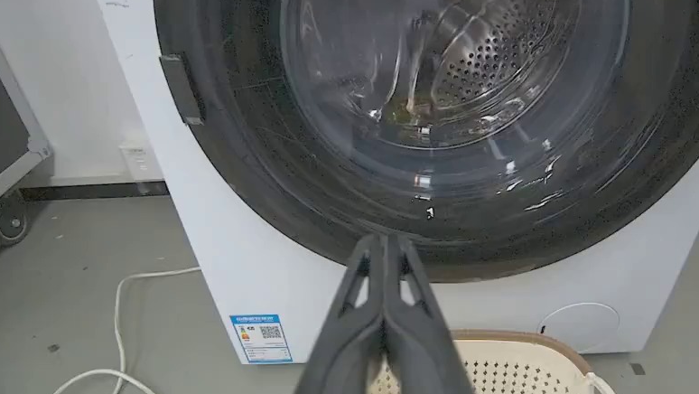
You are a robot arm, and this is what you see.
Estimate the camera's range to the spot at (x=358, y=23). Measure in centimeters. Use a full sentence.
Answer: The spot at (x=358, y=23) has a depth from the camera of 42.8 centimeters.
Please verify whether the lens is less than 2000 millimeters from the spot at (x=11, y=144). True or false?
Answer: true
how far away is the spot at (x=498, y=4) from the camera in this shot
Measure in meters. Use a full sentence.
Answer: From where the picture was taken, the spot at (x=498, y=4) is about 0.412 meters away.
